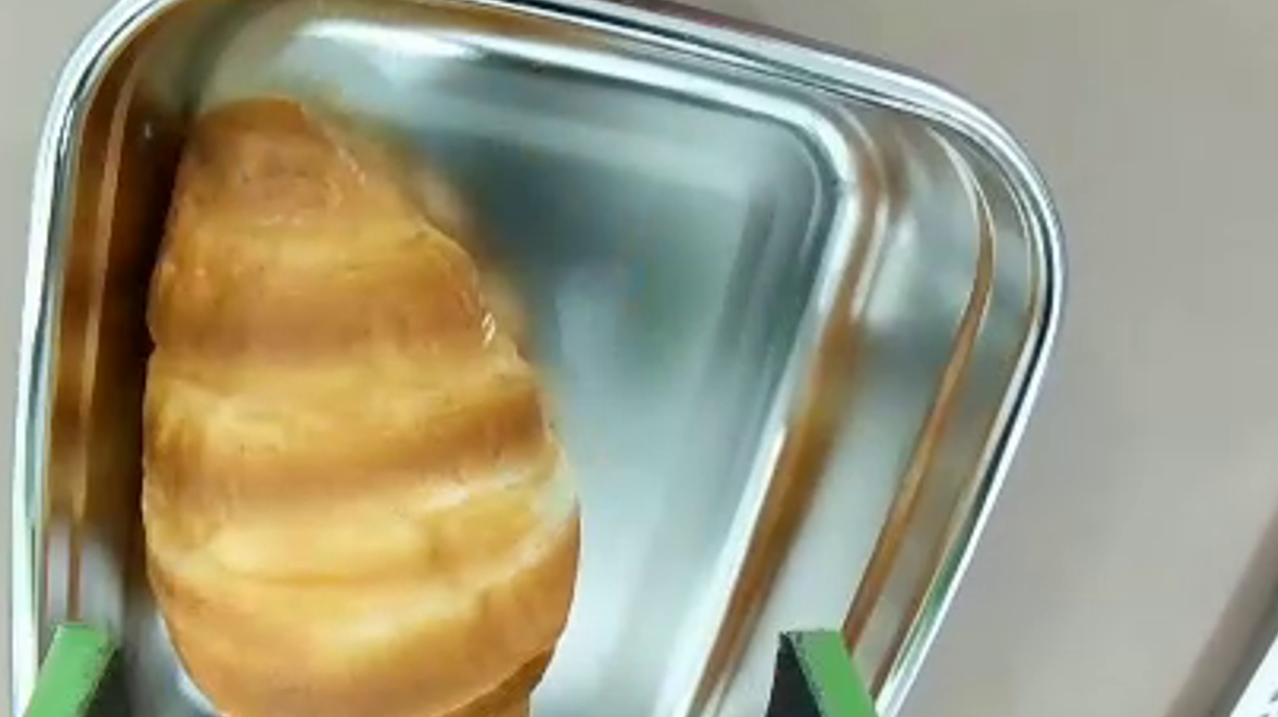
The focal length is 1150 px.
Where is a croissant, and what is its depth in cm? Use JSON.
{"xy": [363, 515], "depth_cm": 15.9}
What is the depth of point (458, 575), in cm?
16.4
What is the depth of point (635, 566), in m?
0.206
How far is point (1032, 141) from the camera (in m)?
0.181
